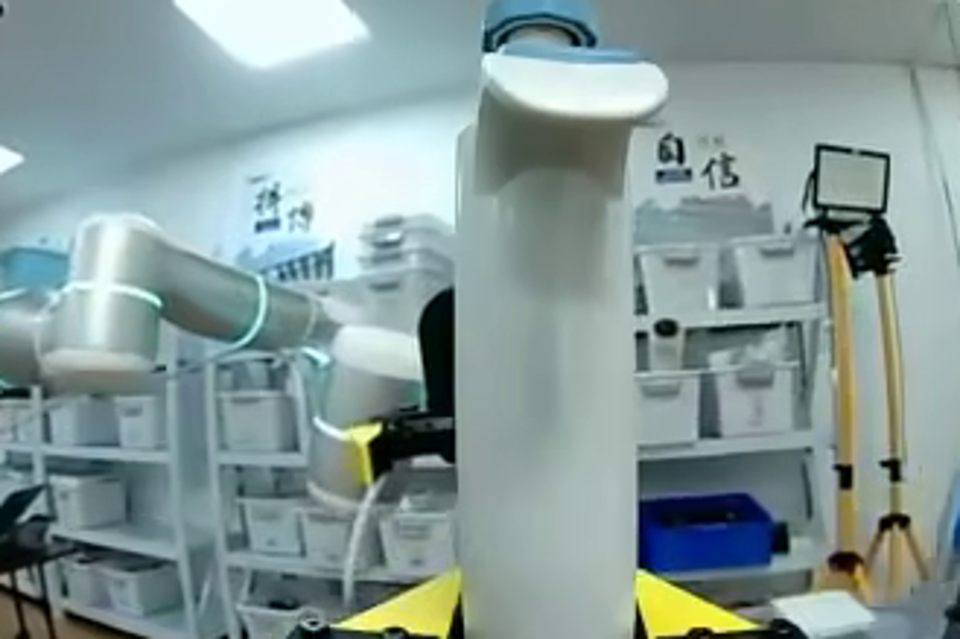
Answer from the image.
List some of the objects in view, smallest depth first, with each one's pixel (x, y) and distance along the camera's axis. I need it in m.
- blue plastic bin: [728, 529], 1.826 m
- white storage bin: [669, 404], 1.884 m
- white storage bin: [751, 398], 1.909 m
- white storage bin: [415, 541], 1.944 m
- white storage bin: [768, 269], 1.947 m
- white storage bin: [325, 529], 2.025 m
- white storage bin: [678, 278], 2.032 m
- yellow tripod: [879, 573], 2.125 m
- white storage bin: [398, 299], 2.146 m
- white storage bin: [272, 529], 2.195 m
- white storage bin: [252, 421], 2.195 m
- white storage bin: [141, 421], 2.247 m
- white storage bin: [135, 587], 2.285 m
- white box: [77, 500], 2.323 m
- white storage bin: [83, 421], 2.404 m

